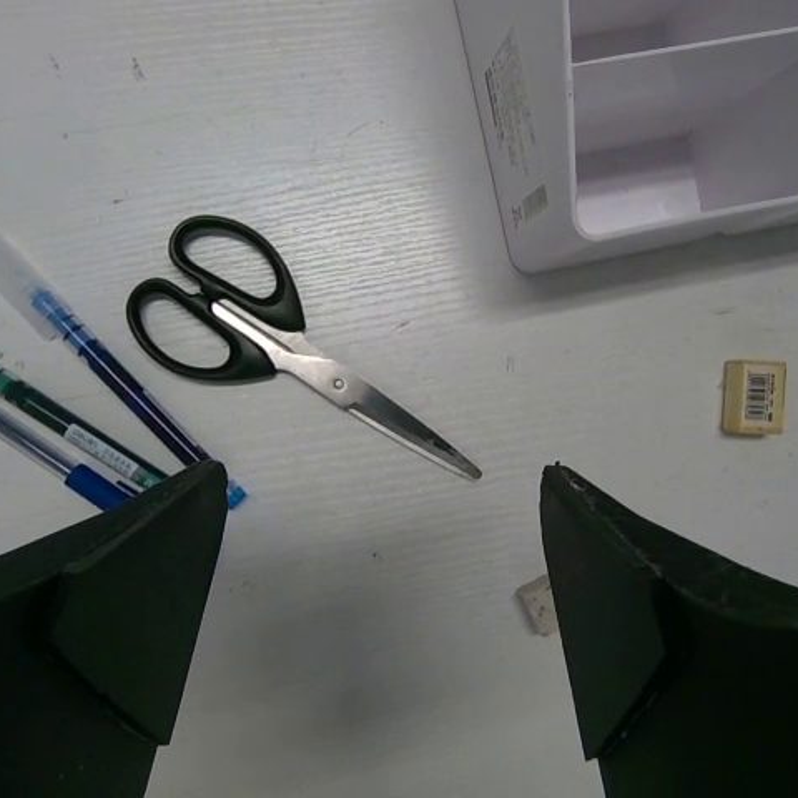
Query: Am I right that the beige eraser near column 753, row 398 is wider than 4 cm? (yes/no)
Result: No
